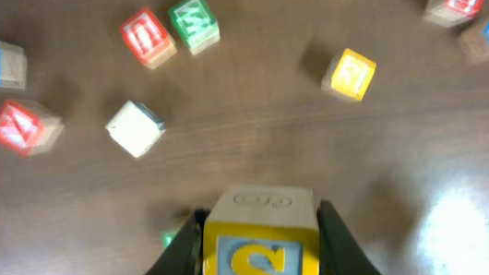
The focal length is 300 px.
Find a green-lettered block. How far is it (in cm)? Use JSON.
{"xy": [194, 19], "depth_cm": 25.0}
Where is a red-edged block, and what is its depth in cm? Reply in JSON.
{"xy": [16, 126], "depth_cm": 23.9}
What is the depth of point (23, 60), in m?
0.27
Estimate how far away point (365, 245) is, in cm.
29.1
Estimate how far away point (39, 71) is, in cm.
27.0
